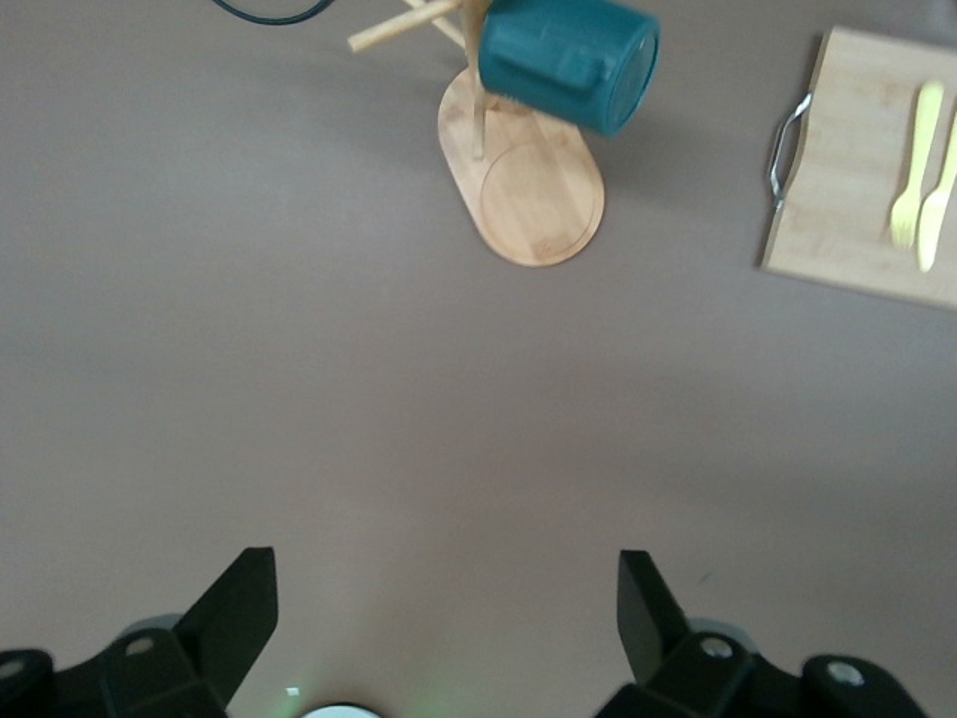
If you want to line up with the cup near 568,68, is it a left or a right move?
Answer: Right.
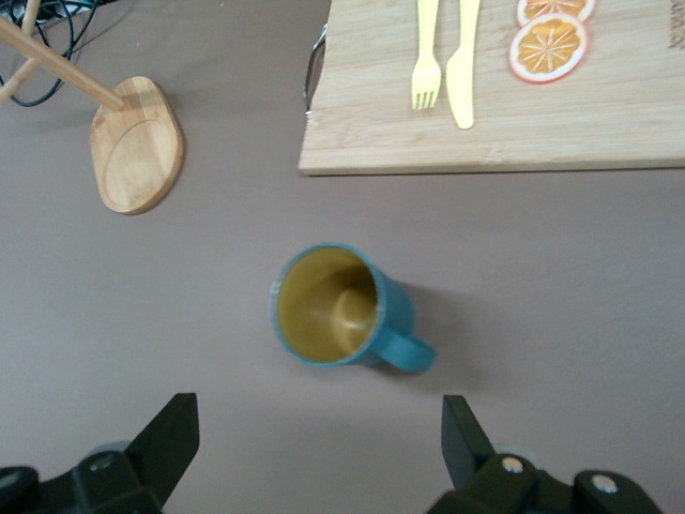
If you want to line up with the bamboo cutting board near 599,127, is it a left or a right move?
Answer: Right.
